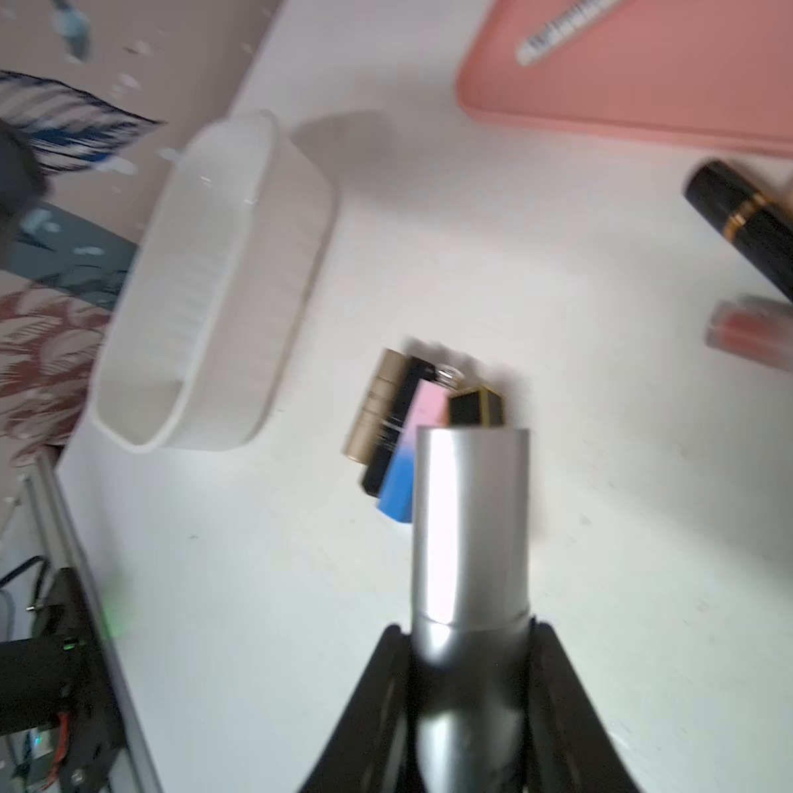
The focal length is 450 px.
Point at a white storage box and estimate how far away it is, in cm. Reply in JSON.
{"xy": [233, 186], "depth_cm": 41.0}
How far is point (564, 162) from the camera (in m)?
0.253
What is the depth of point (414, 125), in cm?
33.4
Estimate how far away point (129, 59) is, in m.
0.501
